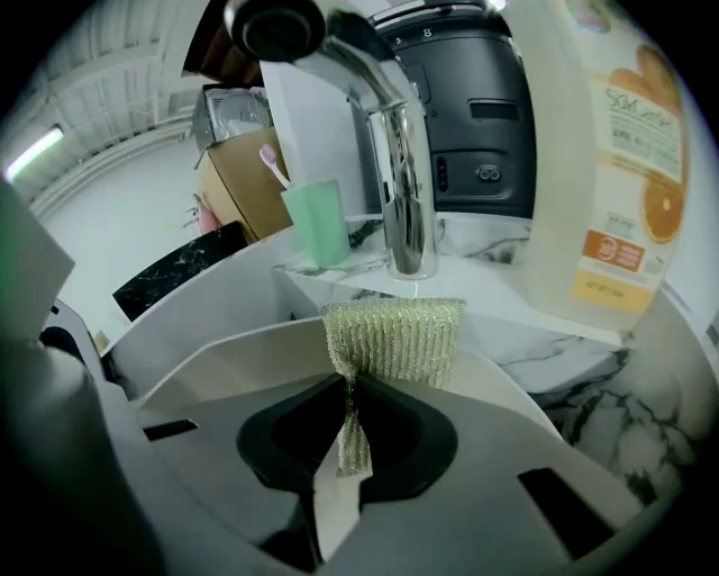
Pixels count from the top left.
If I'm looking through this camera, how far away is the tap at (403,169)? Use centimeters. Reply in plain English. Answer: In camera coordinates, the tap at (403,169) has a depth of 10 cm.
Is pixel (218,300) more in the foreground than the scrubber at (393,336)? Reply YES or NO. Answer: NO
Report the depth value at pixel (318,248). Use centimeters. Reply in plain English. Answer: Measured from the camera, pixel (318,248) is 19 cm away.
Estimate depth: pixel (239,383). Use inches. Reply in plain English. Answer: The distance from the camera to pixel (239,383) is 5 in.
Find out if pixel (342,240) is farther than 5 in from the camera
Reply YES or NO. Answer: YES
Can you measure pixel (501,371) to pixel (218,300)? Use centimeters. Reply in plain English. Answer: The direct distance between pixel (501,371) and pixel (218,300) works out to 31 cm.
